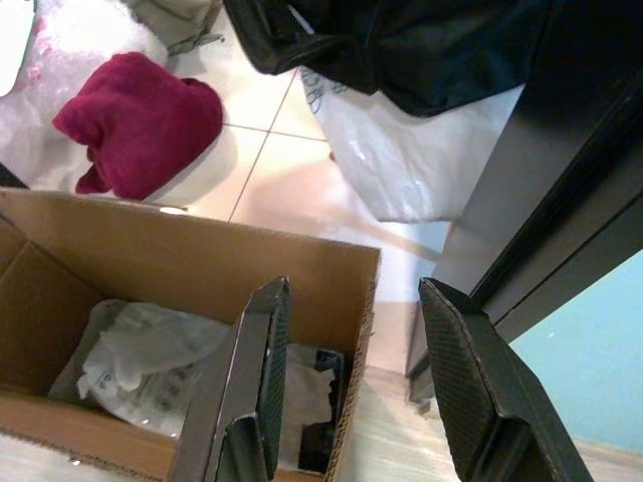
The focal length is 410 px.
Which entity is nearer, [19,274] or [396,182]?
[19,274]

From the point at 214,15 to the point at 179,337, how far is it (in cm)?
99.0

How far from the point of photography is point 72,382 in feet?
1.873

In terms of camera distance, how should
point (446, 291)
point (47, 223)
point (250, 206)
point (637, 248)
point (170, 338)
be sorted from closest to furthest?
point (446, 291) → point (637, 248) → point (47, 223) → point (170, 338) → point (250, 206)

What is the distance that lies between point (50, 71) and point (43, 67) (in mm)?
13

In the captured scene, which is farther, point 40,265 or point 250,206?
point 250,206

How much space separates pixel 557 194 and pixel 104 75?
85.3 centimetres

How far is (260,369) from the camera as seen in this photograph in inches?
2.94

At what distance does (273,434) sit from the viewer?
0.076 metres

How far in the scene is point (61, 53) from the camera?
0.826 m

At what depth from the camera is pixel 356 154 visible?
2.034 ft

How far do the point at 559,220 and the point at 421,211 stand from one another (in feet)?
1.241

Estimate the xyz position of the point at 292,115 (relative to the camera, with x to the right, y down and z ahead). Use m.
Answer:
(-0.070, -0.300, 1.012)

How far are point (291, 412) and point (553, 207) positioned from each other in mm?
444

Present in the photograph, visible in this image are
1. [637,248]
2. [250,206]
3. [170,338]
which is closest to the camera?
[637,248]

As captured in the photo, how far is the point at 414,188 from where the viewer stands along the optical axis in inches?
22.67

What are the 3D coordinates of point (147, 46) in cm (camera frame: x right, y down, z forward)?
(-38.6, -42.1, 90.0)

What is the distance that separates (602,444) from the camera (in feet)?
1.726

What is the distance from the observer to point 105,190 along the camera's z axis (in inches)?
35.95

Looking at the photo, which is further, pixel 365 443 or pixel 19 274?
pixel 365 443

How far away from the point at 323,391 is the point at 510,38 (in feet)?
1.546

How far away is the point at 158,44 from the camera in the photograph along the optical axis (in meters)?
0.953

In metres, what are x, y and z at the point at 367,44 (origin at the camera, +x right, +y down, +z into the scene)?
(0.047, -0.196, 0.414)
